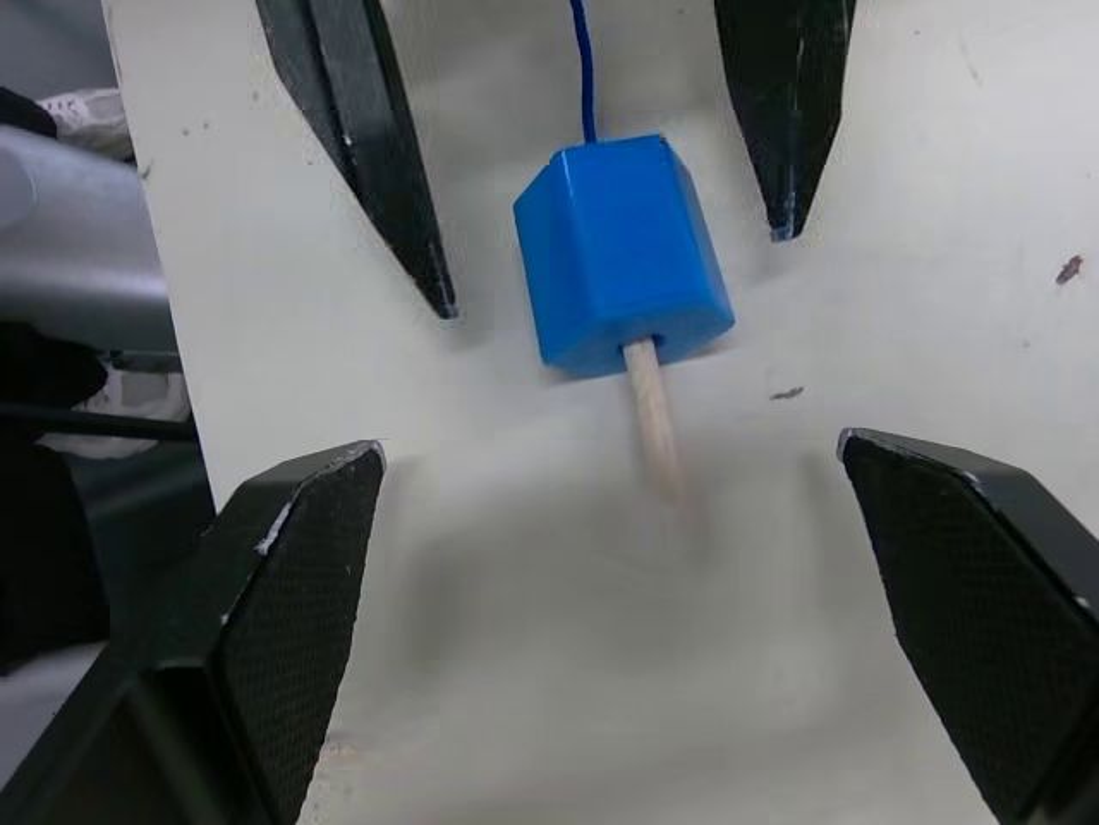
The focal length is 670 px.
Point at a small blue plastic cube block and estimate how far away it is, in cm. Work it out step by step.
Location: (620, 258)
Edge pixels: (597, 142), (638, 339)
Span in the image = √((638 − 597)² + (339 − 142)²) = 201 px
Real span ≈ 3.2 cm
Distance = focal length × real span ÷ span in the image = 670 × 3.2 ÷ 201 = 10.7 cm
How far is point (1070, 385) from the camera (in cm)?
12.0
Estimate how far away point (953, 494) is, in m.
0.074
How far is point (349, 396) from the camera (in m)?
0.121
